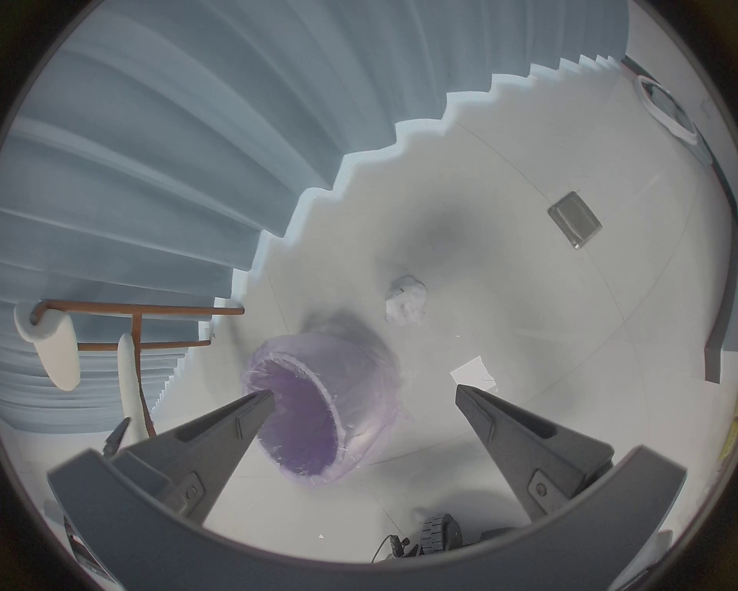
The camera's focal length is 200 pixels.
Prompt: point [315, 395] or point [375, 402] nearer to camera
Response: point [375, 402]

Prompt: closer one? point [521, 223] / point [379, 146]
Response: point [521, 223]

Prompt: So is point [435, 138] further from the camera than 20 cm, would you say? (yes/no)
Response: yes

Prompt: what depth is point [436, 388] at
In centimetres, please. Digits only.
Response: 41.1

Prompt: Camera distance of point [402, 261], in centimetres? Digits only.
Response: 47.0

Prompt: Let me check the distance from point [375, 402] to point [315, 395]. In centimetres, please. Digits only.
Response: 18.9

